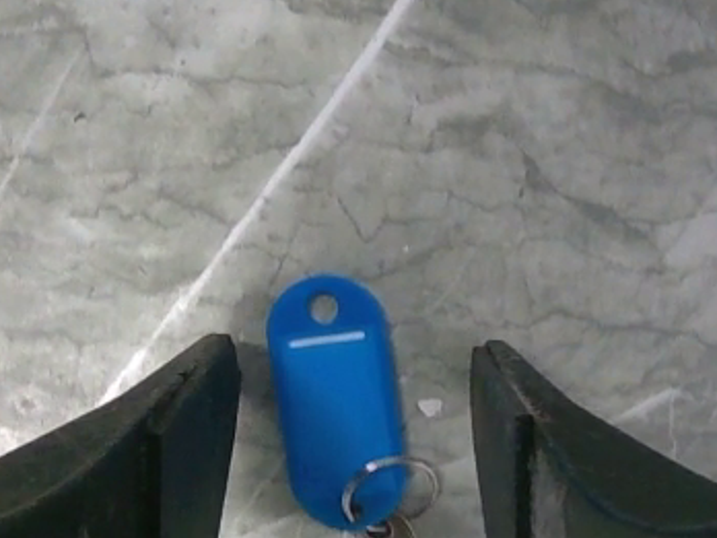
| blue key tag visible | true |
